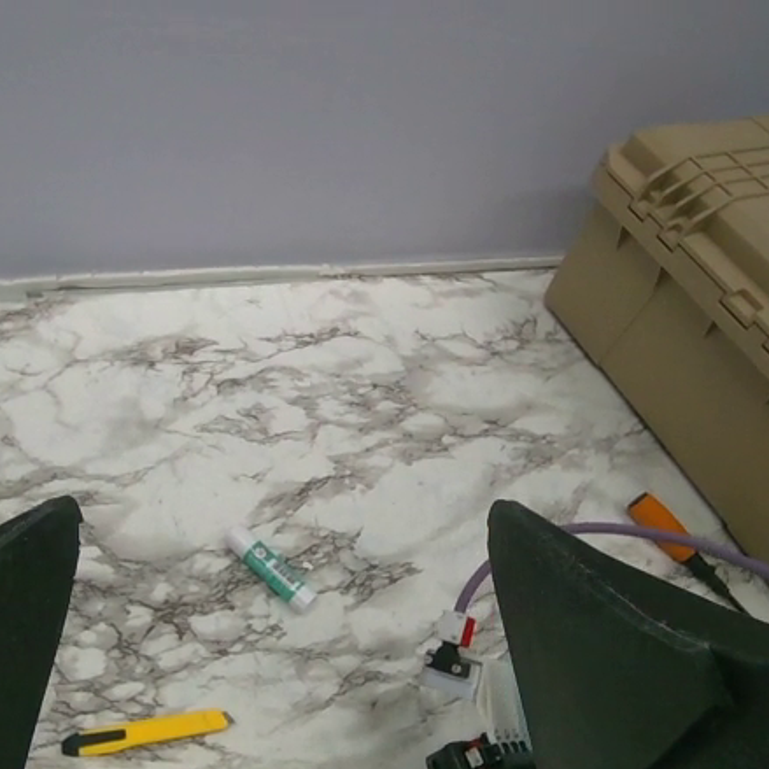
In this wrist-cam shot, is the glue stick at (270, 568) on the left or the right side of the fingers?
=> left
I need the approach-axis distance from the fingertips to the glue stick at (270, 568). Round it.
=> approximately 7 inches
